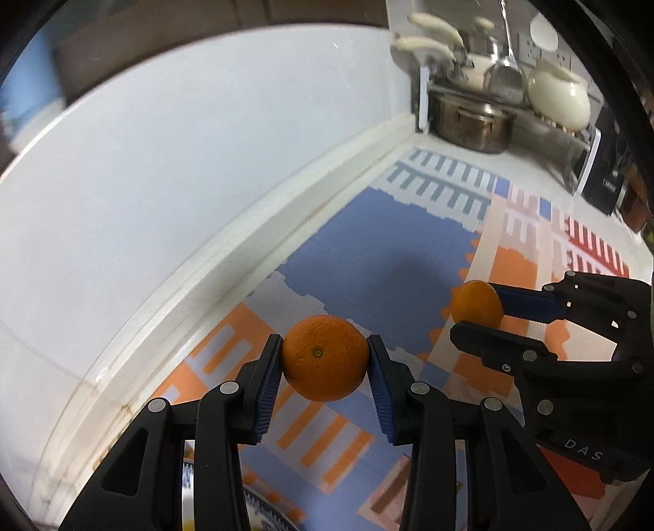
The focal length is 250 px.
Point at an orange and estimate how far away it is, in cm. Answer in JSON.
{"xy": [323, 351], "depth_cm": 10.2}
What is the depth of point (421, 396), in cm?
7.2
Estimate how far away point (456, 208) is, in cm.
30.6
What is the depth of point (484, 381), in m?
0.172
